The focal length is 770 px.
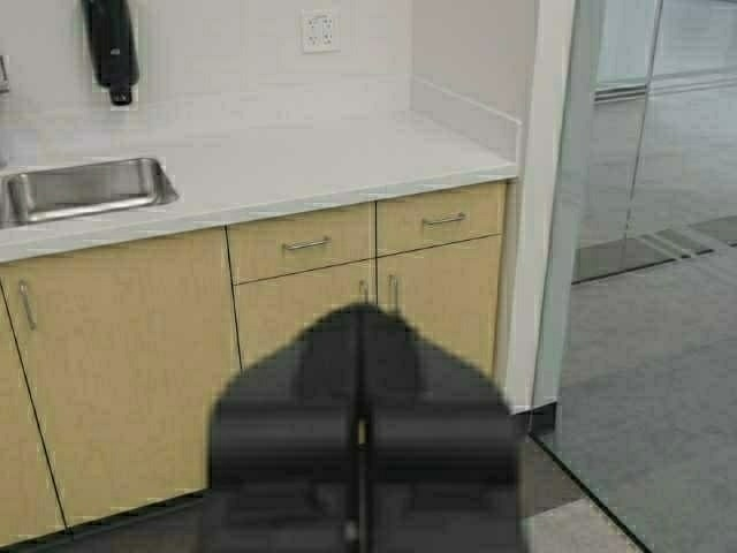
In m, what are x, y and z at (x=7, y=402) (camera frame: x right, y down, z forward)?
(-0.722, 0.204, 1.510)

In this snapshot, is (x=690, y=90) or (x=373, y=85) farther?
(x=373, y=85)

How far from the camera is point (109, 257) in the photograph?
144.9 centimetres

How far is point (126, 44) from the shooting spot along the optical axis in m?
1.700

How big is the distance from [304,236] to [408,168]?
0.281 m

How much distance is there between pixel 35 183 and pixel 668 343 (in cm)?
150.0

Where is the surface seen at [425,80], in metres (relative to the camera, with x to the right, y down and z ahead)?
(0.140, -0.580, 2.013)

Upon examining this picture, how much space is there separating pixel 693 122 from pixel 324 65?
0.984m

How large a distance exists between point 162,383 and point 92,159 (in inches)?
22.40

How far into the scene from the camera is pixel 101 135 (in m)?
1.841

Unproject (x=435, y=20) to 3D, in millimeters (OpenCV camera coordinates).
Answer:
(159, -700, 1908)

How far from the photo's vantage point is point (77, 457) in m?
1.629

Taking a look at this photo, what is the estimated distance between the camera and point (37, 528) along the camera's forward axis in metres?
1.667

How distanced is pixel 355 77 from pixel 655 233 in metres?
0.928

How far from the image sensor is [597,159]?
5.274ft

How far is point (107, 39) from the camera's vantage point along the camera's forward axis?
1.675m

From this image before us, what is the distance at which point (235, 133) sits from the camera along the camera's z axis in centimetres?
194.8

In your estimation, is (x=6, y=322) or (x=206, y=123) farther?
(x=206, y=123)

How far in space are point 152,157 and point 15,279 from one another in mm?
509

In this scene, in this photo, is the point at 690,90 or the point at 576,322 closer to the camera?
the point at 690,90

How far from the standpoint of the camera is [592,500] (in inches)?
72.48
